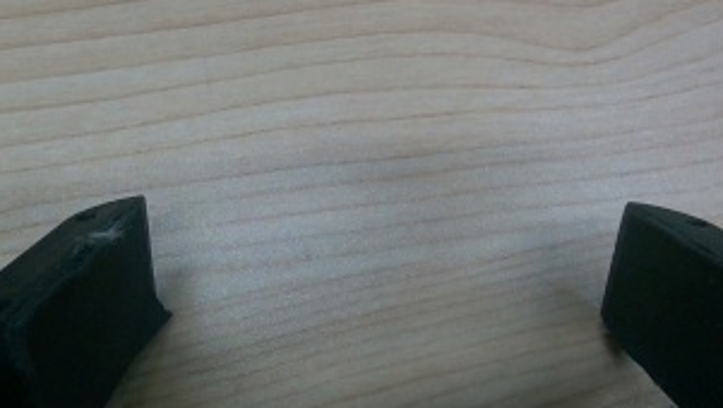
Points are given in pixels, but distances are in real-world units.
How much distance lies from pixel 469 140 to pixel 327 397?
0.06 meters

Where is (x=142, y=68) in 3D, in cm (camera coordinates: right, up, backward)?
(-5.3, 3.3, -12.3)

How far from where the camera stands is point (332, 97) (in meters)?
0.12

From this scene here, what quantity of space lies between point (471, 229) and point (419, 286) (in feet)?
0.06

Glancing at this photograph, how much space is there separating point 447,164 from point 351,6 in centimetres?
5.2

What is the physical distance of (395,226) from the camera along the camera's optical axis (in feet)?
0.36

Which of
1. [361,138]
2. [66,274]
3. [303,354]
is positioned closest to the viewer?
[66,274]

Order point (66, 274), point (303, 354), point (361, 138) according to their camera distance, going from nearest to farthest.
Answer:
1. point (66, 274)
2. point (303, 354)
3. point (361, 138)

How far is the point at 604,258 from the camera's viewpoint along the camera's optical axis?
108mm

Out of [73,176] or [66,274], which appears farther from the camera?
[73,176]

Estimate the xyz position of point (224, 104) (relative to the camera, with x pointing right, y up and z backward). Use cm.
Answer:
(-3.2, 2.3, -12.0)

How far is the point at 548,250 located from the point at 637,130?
0.128 feet

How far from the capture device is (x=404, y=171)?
115 millimetres

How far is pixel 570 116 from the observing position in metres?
0.12

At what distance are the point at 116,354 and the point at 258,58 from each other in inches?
3.07

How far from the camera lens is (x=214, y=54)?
126mm

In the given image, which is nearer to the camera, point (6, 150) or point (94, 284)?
point (94, 284)

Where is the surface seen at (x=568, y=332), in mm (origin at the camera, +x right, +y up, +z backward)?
(39, -24, -101)

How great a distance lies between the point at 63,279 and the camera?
64mm

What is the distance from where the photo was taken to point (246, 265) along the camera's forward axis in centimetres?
10.3

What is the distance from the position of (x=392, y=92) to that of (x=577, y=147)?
4.4cm

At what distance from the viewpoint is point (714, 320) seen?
0.221ft

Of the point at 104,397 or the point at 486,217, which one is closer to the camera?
the point at 104,397
